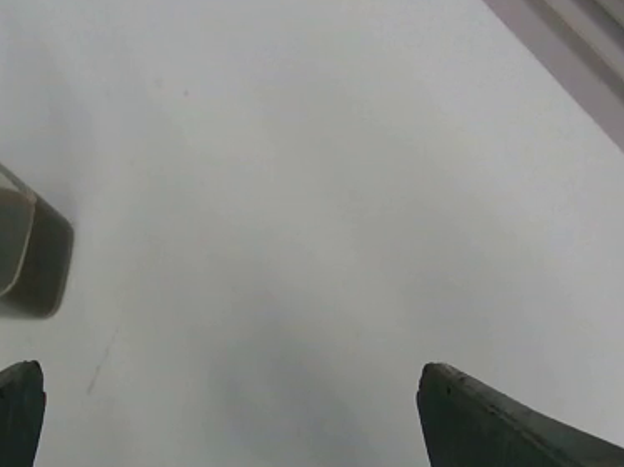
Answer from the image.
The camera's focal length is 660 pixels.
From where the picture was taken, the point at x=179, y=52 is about 0.345 metres away.
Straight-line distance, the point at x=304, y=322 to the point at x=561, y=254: 0.112 metres.
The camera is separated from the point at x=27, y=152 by 0.332 metres.
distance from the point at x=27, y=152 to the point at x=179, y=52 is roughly 0.095 metres
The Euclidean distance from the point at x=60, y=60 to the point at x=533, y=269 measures 0.261 metres.
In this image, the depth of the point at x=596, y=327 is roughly 0.278 metres.
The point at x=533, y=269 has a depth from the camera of 0.289 metres.
